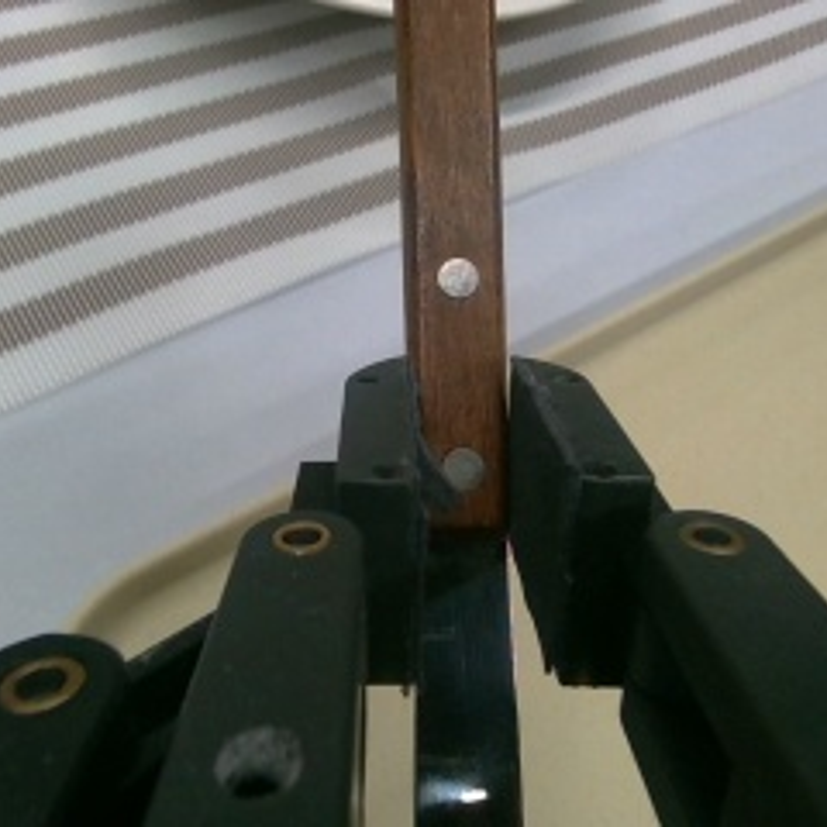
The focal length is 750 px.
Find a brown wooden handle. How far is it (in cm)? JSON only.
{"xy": [439, 194], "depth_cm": 10.4}
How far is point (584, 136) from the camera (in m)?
0.256
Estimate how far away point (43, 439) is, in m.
0.174
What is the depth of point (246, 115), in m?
0.229
